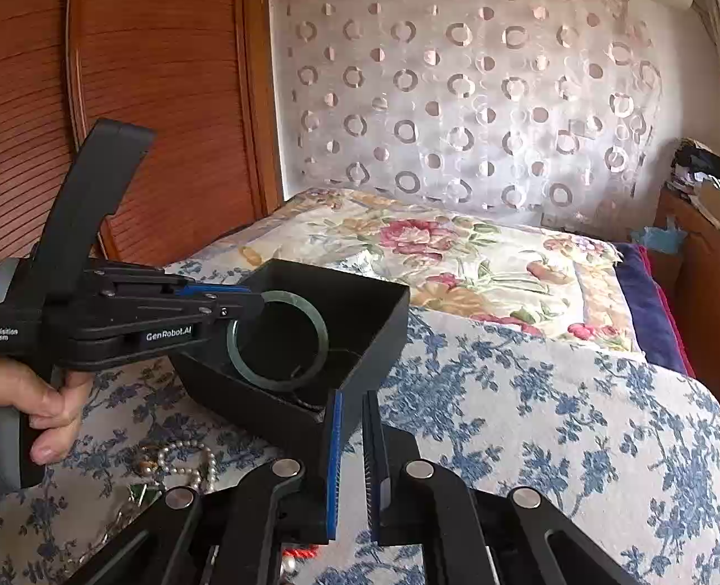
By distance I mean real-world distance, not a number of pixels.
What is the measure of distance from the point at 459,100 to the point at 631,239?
1216 millimetres

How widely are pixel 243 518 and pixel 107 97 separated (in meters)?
1.049

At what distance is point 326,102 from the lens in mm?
1965

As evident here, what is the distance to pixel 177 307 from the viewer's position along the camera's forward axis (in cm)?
14.9

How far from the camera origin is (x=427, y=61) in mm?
1618

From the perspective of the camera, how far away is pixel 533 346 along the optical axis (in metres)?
0.265

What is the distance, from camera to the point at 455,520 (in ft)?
0.192

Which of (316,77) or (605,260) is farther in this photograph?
(316,77)

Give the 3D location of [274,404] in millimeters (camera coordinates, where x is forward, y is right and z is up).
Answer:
(163, -43, -56)

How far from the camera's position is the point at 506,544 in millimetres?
57

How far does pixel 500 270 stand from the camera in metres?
0.966

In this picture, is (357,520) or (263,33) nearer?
(357,520)

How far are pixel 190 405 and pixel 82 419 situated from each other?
0.110 meters

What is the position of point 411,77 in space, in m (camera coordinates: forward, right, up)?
(1.709, 0.302, 1.259)

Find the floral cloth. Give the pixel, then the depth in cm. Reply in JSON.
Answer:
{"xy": [549, 420], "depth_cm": 20.1}

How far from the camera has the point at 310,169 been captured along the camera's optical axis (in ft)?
7.393

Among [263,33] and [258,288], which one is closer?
[258,288]

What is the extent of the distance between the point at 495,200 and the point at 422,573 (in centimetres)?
206.2
